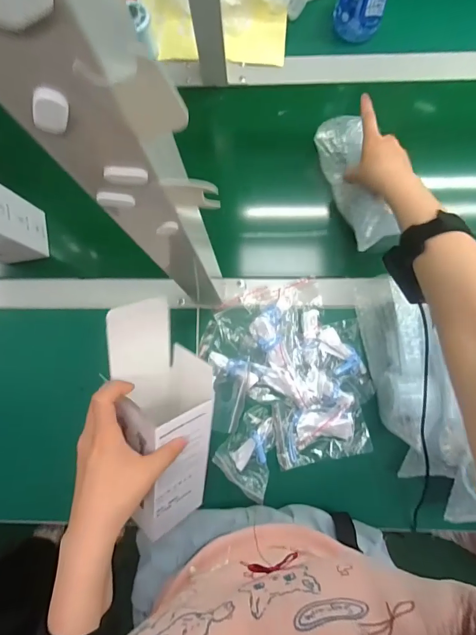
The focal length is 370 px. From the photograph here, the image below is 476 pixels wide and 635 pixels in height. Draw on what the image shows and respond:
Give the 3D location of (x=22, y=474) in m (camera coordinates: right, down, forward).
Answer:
(-0.313, 0.228, 0.540)

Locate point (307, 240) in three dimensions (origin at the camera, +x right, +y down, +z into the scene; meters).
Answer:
(0.212, -0.235, 1.128)

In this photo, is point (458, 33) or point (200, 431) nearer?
point (200, 431)

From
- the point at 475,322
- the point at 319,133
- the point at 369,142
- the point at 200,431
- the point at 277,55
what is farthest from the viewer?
the point at 277,55

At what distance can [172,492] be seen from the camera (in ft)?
1.271

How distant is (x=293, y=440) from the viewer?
50.6cm

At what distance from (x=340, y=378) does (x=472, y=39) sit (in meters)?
1.180

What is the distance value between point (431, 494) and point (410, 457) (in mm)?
45

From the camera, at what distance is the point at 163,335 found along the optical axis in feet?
1.291

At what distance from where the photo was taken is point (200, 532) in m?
0.441

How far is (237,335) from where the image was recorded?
1.701ft

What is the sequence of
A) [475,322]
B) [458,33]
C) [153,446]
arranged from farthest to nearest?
1. [458,33]
2. [153,446]
3. [475,322]

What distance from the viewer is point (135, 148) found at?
140 mm

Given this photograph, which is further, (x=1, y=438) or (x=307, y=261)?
(x=307, y=261)

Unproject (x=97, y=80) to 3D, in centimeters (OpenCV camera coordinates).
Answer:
(-4.0, -6.7, 10.5)

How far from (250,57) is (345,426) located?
1.849 ft

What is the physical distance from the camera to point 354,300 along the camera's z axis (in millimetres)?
525

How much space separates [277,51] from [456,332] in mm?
505

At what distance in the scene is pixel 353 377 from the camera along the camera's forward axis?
502 mm

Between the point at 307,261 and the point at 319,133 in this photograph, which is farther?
the point at 307,261

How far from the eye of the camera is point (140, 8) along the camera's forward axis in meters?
0.525

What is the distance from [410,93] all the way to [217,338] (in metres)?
0.667

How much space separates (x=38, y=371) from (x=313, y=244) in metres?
0.832
